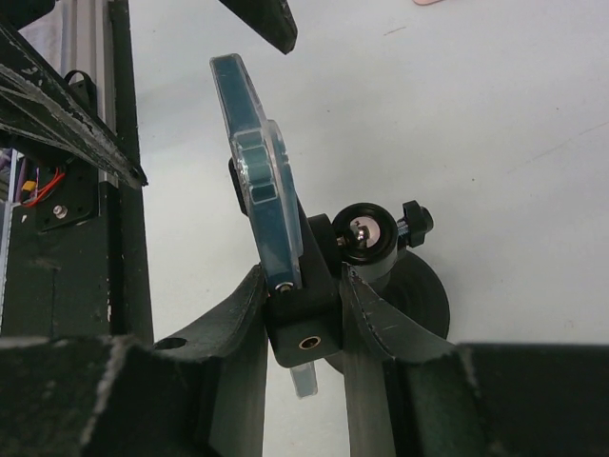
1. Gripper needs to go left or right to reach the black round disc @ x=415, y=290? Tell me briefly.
My answer: right.
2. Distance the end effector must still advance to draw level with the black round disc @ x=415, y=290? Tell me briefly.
Roughly 6.8 centimetres ahead of the tips.
